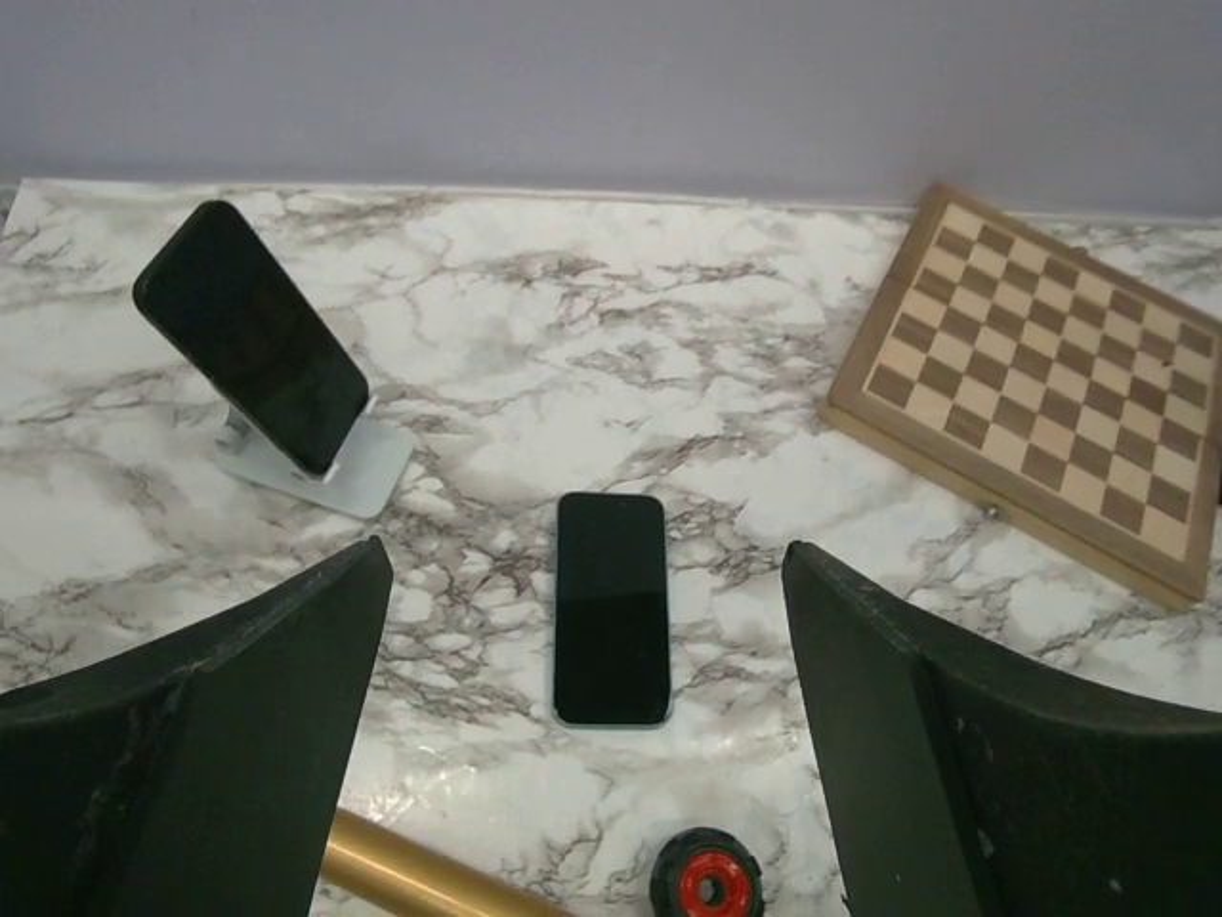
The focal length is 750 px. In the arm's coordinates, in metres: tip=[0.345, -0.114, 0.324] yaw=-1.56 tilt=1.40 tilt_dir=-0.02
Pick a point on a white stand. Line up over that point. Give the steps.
White stand: at (371, 472)
Where the gripper would land: (514, 774)
Offset right in the image ≈ -0.102 m
Offset up in the image ≈ 0.176 m
Image right, in the arm's axes = (cos(yaw), sin(yaw)) = (cos(-1.56), sin(-1.56)) = (0.011, -1.000)
Image up, in the arm's axes = (-sin(yaw), cos(yaw)) = (1.000, 0.011)
Move = offset right * image right + offset up * image up = -0.102 * (0.011, -1.000) + 0.176 * (1.000, 0.011) = (0.175, 0.104) m
New position = tip + move = (0.345, -0.114) + (0.175, 0.104) = (0.520, -0.010) m
Distance to move = sqrt(0.175^2 + 0.104^2) = 0.204 m
Lined up to begin with (within 0.02 m)? 0.204 >= 0.02, so no
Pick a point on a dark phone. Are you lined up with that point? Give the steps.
Dark phone: at (252, 333)
Where the gripper would land: (514, 774)
Offset right in the image ≈ -0.149 m
Offset up in the image ≈ 0.189 m
Image right, in the arm's axes = (cos(yaw), sin(yaw)) = (cos(-1.56), sin(-1.56)) = (0.011, -1.000)
Image up, in the arm's axes = (-sin(yaw), cos(yaw)) = (1.000, 0.011)
Move = offset right * image right + offset up * image up = -0.149 * (0.011, -1.000) + 0.189 * (1.000, 0.011) = (0.187, 0.151) m
New position = tip + move = (0.345, -0.114) + (0.187, 0.151) = (0.532, 0.037) m
Distance to move = sqrt(0.187^2 + 0.151^2) = 0.240 m
Lined up (within 0.02 m)? 0.240 >= 0.02, so no
